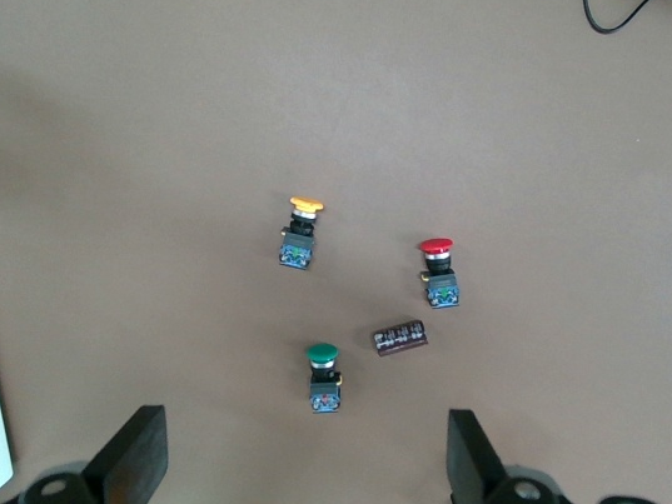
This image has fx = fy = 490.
From where the picture was taken, the button at (323, 375) is about 58.9cm away.
The picture puts the point at (471, 44) at a depth of 54.7cm.
From where the picture was taken, the point at (250, 263) is about 59.8cm away.
Between the point at (401, 9) and the point at (46, 352), the more distant from the lens is the point at (46, 352).
The distance of the point at (469, 129) from the button at (323, 375) is about 34.1cm.
From where the picture was taken, the point at (55, 30) is about 56.5cm away.
From the viewpoint of this photo, the point at (469, 129) is 56.2cm away.
